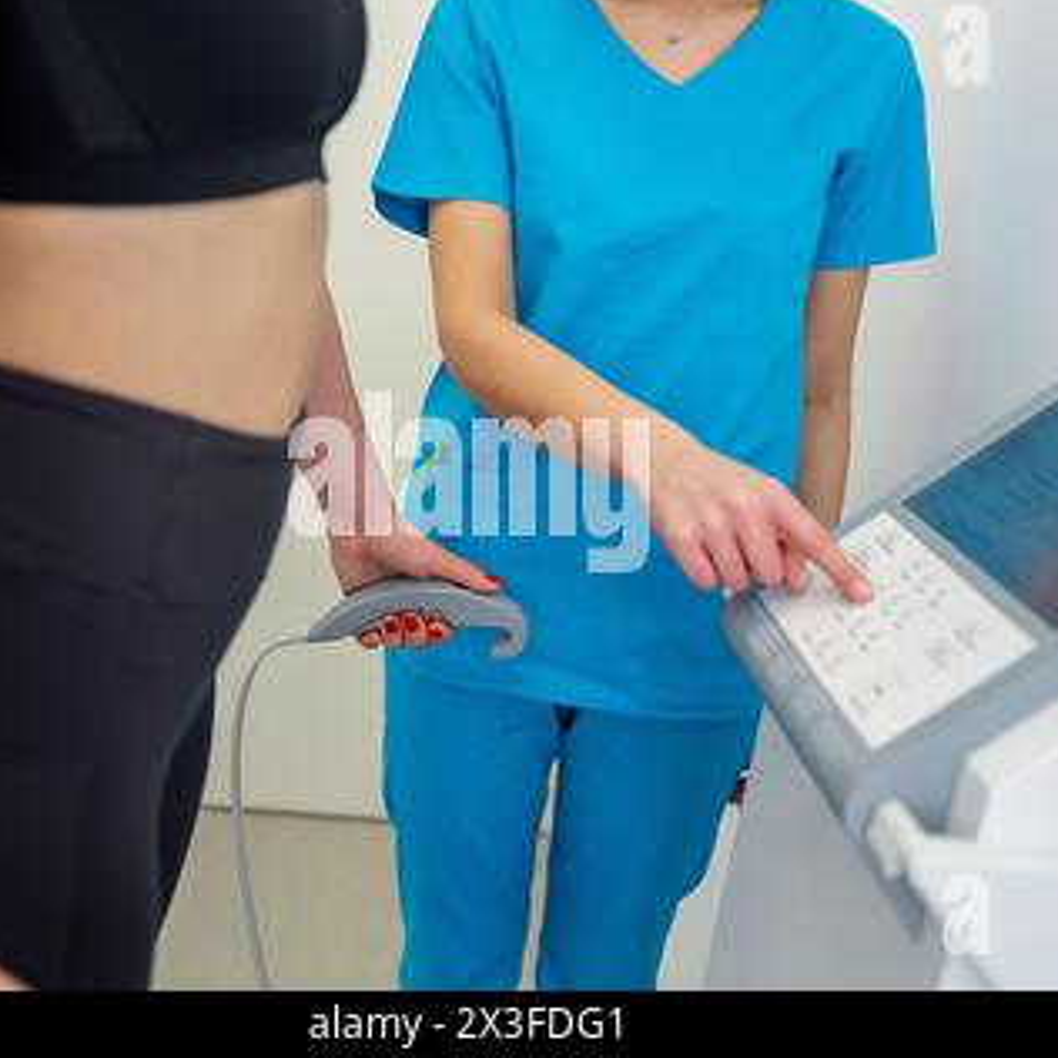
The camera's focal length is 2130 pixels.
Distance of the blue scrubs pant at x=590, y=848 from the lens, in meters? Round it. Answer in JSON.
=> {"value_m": 2.1}
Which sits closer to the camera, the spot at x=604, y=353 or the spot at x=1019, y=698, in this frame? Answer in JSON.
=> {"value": "spot at x=1019, y=698"}
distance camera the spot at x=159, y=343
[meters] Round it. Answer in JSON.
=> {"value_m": 1.3}
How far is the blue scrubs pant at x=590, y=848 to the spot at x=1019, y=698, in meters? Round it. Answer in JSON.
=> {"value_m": 0.9}
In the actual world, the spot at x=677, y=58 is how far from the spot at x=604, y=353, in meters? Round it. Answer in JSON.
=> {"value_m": 0.3}
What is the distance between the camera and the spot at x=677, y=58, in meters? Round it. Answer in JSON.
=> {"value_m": 2.0}
